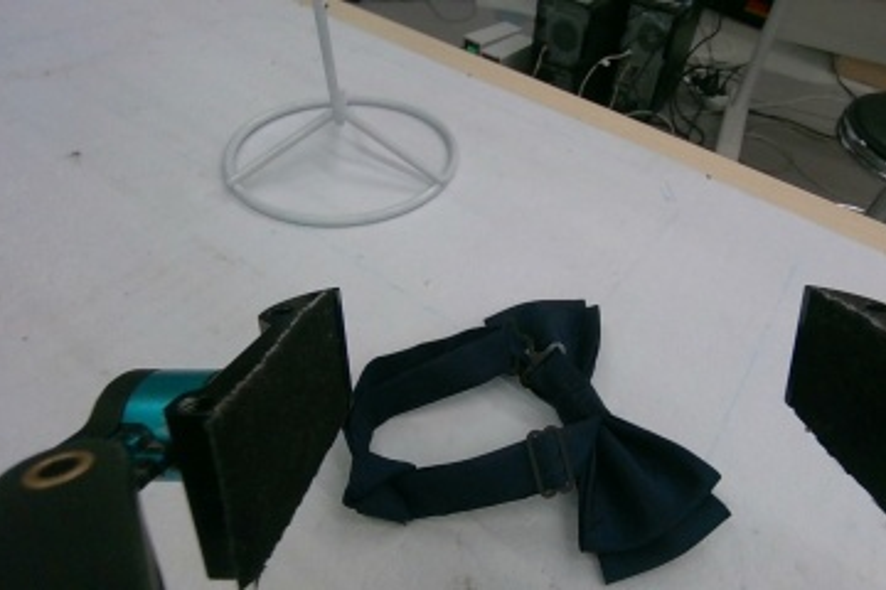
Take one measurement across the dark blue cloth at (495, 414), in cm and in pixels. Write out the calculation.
True size: about 13.2 cm
Opposite edges: (363, 378), (717, 476)
Size in pixels = sqrt((717 - 363)^2 + (476 - 378)^2) = 367 px
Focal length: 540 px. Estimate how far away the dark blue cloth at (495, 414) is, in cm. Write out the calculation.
Distance from the camera = focal length * true size / size in pixels = 540 * 13.2 / 367 = 19.4 cm
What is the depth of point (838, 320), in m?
0.088
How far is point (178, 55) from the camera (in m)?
0.402
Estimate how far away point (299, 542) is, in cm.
17.5
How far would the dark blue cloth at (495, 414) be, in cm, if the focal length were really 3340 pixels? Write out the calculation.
Distance from the camera = focal length * true size / size in pixels = 3340 * 13.2 / 367 = 120.1 cm
